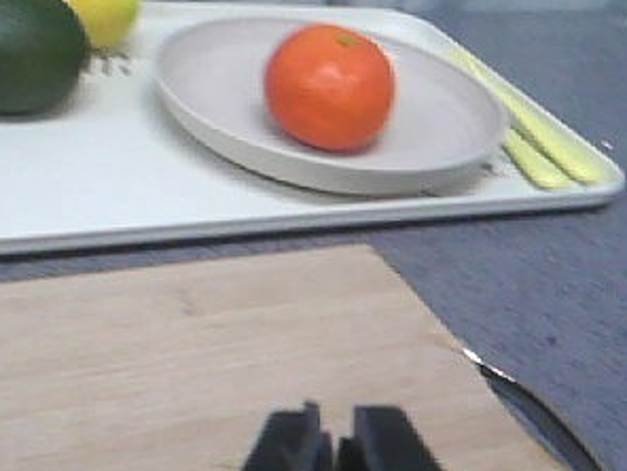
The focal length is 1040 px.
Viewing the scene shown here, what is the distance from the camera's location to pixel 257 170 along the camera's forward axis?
0.52m

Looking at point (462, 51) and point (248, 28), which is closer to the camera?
point (248, 28)

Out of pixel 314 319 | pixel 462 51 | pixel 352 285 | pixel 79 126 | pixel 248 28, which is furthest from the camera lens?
pixel 462 51

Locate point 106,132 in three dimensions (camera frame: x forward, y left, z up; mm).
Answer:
(538, 106, 53)

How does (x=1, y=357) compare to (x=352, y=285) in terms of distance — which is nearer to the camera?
(x=1, y=357)

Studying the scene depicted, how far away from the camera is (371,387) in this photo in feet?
1.23

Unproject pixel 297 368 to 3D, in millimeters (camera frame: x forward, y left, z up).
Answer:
(377, 6, -48)

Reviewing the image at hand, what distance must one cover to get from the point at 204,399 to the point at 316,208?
15.3 cm

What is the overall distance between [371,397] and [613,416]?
4.24 inches

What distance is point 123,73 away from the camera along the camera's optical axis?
60.7 cm

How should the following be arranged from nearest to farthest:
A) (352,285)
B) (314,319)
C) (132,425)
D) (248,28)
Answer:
(132,425) < (314,319) < (352,285) < (248,28)

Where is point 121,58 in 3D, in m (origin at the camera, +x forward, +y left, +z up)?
(0.625, 0.115, 0.106)

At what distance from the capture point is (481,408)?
0.37 meters

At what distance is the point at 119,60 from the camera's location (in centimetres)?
62.1

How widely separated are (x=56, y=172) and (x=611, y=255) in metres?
0.28

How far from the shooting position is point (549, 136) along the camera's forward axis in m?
0.62

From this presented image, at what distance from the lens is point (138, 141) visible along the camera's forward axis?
53.8 cm

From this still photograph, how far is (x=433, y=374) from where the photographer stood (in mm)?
388

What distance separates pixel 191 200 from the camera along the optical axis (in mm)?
494

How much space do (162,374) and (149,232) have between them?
10.2 cm

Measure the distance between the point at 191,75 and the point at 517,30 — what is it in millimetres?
335

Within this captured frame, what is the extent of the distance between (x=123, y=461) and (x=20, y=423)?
1.41 inches
